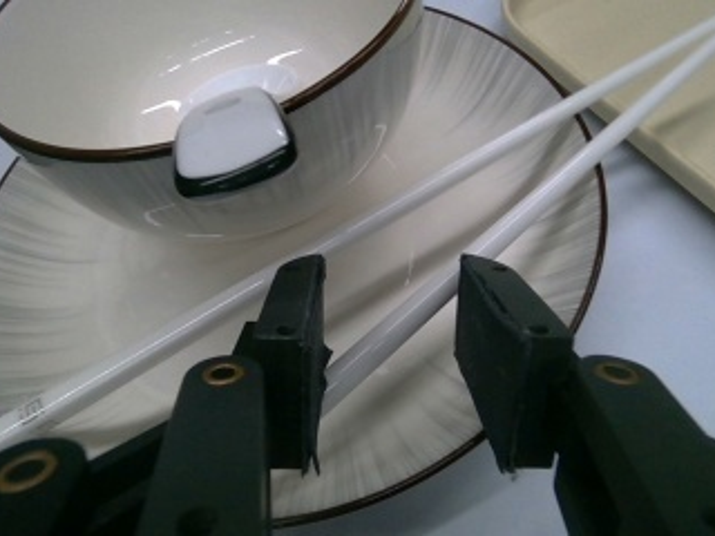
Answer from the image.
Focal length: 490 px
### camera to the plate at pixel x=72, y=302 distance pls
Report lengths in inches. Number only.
5.9

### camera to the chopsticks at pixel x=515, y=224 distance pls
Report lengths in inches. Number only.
5.6

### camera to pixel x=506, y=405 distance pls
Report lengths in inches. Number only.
3.0

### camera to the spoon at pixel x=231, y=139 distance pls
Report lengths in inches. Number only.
2.6

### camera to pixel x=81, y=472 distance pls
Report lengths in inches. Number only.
2.1

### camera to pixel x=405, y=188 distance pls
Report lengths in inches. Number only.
6.3

